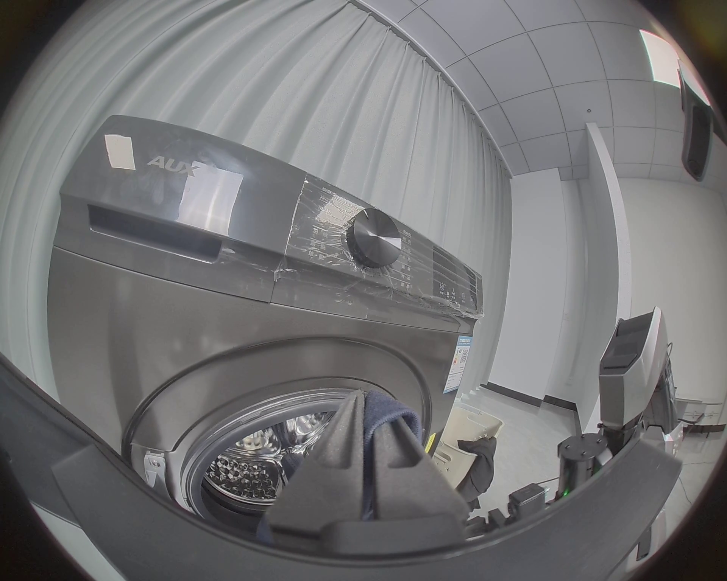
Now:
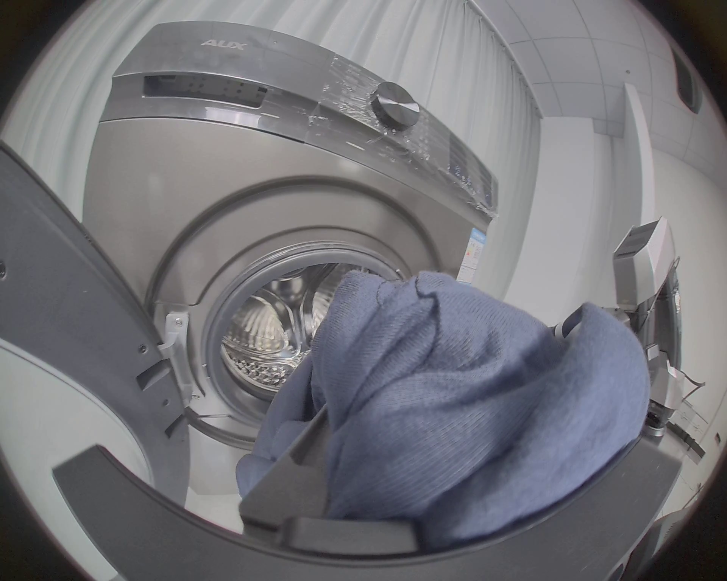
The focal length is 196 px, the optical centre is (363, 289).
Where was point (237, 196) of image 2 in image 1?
[203, 363]
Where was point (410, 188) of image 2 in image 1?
[392, 324]
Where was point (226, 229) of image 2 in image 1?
[195, 391]
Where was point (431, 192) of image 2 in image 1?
[415, 321]
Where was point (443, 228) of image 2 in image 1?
[429, 350]
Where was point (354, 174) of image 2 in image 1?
[330, 327]
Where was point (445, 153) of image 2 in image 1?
[429, 275]
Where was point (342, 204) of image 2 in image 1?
[319, 355]
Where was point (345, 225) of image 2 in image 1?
[323, 375]
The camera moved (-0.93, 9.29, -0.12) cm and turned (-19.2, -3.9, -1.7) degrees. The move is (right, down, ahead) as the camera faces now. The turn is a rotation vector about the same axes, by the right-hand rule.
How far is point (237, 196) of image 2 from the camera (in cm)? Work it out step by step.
Same point in image 1: (203, 363)
Lens distortion: too large to triangulate
Depth by eye ≈ 14.7 cm
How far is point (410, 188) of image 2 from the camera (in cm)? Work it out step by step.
Same point in image 1: (392, 324)
Lens distortion: too large to triangulate
Depth by eye ≈ 22.6 cm
